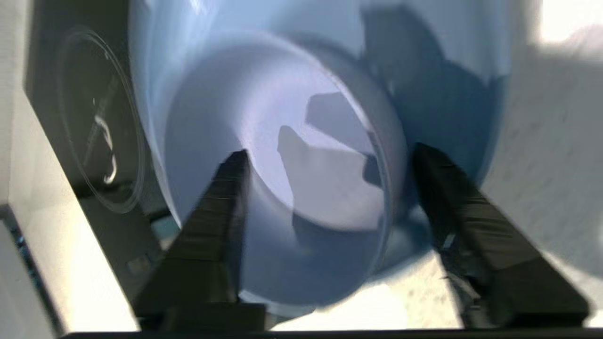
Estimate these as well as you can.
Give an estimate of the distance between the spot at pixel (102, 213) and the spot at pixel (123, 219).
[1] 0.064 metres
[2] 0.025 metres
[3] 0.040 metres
[1]

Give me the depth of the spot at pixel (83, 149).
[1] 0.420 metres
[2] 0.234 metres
[1]

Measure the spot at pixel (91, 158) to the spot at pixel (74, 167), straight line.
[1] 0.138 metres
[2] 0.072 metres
[2]

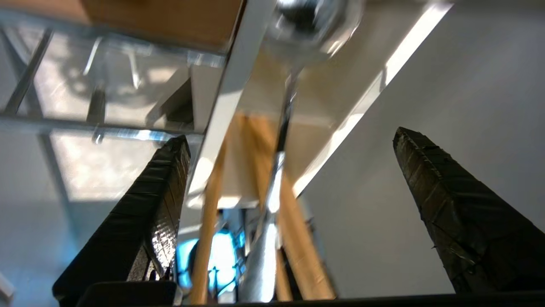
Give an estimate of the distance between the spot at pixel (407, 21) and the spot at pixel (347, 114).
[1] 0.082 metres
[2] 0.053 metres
[2]

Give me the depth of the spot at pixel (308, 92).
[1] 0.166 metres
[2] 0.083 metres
[1]

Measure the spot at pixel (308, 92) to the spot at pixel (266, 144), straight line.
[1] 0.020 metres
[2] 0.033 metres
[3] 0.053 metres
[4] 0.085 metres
[3]

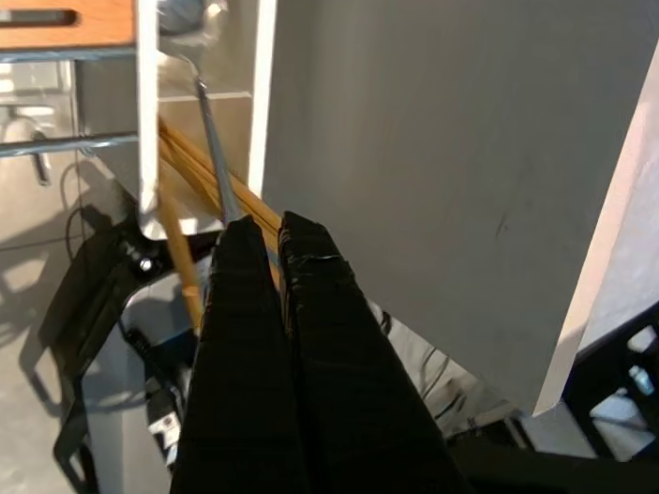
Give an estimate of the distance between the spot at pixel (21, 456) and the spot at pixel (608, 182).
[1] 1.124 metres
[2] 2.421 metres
[1]

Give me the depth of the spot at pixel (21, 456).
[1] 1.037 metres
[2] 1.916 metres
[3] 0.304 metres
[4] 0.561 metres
[1]

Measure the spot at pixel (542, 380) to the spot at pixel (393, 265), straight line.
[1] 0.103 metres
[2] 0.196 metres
[1]

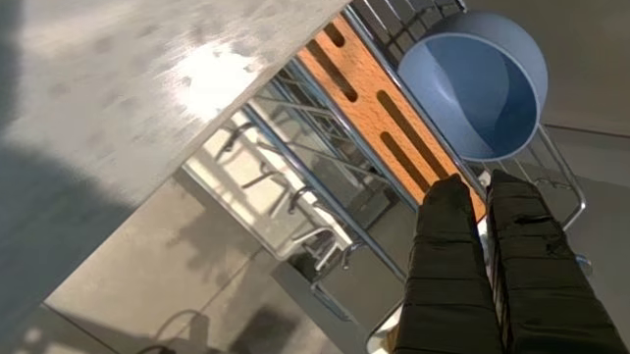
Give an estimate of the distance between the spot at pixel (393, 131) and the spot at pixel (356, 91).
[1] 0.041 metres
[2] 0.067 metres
[1]

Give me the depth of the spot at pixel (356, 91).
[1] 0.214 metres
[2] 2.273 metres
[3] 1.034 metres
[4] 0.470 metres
[4]

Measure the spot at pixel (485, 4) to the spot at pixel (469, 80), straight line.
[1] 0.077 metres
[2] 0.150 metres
[2]

